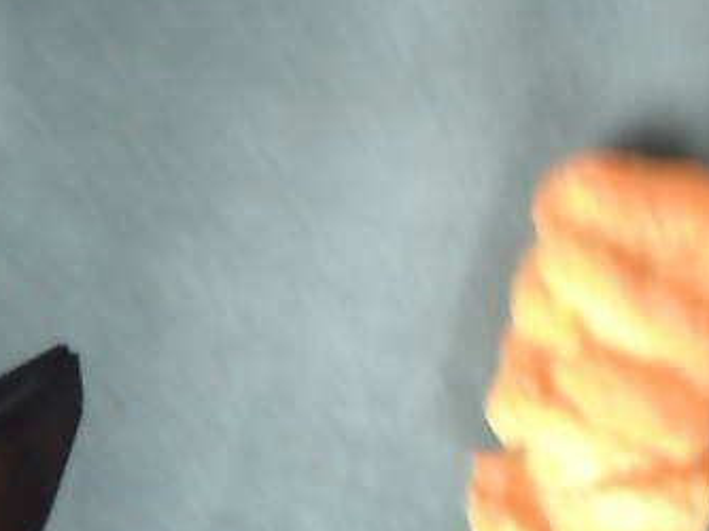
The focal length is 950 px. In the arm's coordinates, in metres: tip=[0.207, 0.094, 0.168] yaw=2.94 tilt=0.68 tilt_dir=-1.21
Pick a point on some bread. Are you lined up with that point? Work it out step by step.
Bread: at (616, 381)
Spot straight below the gripper: (621, 355)
Error right in the picture ≈ -0.001 m
Error up in the picture ≈ -0.005 m
Picture right, in the arm's axes = (cos(yaw), sin(yaw)) = (cos(2.94), sin(2.94)) = (-0.980, 0.200)
Picture up, in the arm's axes = (-sin(yaw), cos(yaw)) = (-0.200, -0.980)
Move = error right · picture right + error up · picture up = -0.001 · (-0.980, 0.200) + (-0.005) · (-0.200, -0.980) = (0.002, 0.005) m
Target = tip + move = (0.207, 0.094) + (0.002, 0.005) = (0.209, 0.099) m
Distance to move = √(0.002² + 0.005²) = 0.005 m
Lined up (within 0.02 m)? 0.005 < 0.02, so yes
